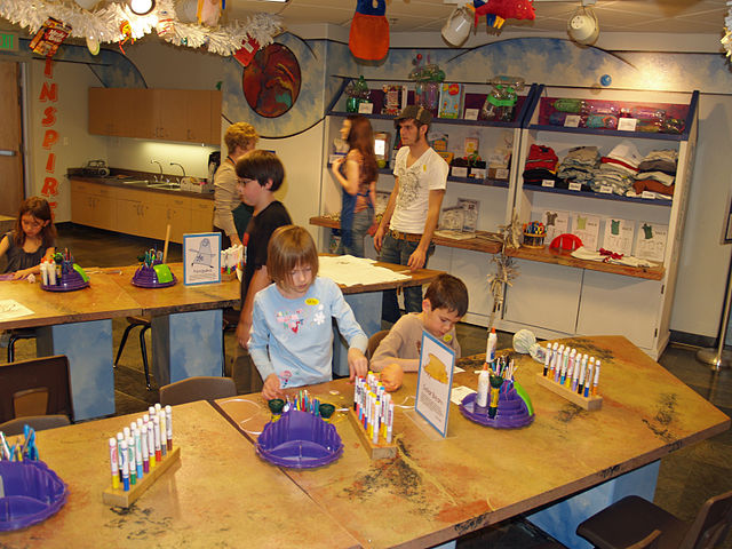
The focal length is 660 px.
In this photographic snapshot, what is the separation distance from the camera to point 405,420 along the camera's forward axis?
234 centimetres

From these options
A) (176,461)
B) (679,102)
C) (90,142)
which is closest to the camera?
(176,461)

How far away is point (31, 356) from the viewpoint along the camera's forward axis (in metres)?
4.88

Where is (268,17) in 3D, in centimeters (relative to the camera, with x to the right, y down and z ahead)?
(-84, -221, 566)

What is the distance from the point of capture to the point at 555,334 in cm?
588

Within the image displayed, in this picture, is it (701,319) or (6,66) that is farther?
(6,66)

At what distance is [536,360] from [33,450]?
214cm

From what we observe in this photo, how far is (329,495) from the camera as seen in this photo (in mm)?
1827

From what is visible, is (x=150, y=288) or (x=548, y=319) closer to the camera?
(x=150, y=288)

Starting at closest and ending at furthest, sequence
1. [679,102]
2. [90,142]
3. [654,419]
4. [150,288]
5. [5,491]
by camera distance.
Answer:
[5,491], [654,419], [150,288], [679,102], [90,142]

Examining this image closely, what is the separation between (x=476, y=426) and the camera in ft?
7.71

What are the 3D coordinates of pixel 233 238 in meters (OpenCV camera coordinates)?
(-1.04, -0.28, 5.19)

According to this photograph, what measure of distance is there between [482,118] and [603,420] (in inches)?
160

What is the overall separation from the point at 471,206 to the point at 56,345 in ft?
13.4

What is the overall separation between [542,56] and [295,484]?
17.0ft

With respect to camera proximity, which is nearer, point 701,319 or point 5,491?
point 5,491

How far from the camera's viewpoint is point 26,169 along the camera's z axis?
956cm

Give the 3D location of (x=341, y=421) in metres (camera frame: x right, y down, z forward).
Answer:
(-0.09, 0.51, 2.29)

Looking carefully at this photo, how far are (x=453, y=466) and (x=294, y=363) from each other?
2.95ft

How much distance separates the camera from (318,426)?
2059 mm

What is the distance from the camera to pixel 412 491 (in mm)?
1887

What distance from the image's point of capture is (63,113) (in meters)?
9.84

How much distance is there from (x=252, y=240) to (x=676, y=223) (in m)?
3.76
